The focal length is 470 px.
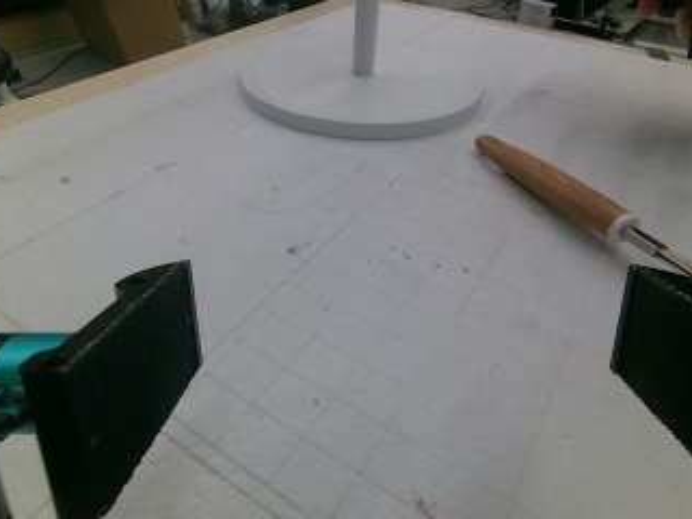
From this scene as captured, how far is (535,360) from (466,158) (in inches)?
6.75

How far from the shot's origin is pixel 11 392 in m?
0.070

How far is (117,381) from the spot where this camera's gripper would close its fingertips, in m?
0.065

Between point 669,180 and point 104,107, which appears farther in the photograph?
point 104,107

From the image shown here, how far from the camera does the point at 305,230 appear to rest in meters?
0.255

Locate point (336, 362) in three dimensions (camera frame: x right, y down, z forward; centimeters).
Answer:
(-0.4, 4.2, 19.0)

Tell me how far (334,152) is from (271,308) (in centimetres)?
14.8

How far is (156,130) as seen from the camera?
33.7 centimetres

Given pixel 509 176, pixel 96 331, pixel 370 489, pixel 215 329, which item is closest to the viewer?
pixel 96 331

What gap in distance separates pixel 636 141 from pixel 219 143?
0.316 meters

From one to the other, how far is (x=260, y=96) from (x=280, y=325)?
22.4 centimetres

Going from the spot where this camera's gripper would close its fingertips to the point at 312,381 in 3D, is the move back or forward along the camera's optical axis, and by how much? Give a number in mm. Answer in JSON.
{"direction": "forward", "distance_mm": 70}

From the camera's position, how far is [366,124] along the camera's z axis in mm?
331

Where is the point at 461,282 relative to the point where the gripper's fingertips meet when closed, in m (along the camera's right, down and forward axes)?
(0.043, 0.005, 0.116)

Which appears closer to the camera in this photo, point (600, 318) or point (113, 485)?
point (113, 485)

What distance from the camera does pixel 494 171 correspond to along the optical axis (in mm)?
311

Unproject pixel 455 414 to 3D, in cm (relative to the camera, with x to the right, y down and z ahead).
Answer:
(4.1, 5.8, 17.3)

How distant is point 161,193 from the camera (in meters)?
0.277

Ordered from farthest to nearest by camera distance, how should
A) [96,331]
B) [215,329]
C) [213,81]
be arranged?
[213,81] > [215,329] > [96,331]

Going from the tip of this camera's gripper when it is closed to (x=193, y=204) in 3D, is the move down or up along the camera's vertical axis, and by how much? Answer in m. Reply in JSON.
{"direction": "up", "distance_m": 0.038}

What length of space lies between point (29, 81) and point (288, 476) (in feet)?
7.192

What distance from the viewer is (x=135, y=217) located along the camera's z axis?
0.846 ft

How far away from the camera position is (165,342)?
0.081 metres

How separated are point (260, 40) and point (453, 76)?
227 millimetres

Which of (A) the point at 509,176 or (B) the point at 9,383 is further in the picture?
(A) the point at 509,176

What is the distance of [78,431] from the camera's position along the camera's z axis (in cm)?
5.9

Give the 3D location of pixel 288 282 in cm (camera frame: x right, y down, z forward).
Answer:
(-2.7, 1.1, 22.4)
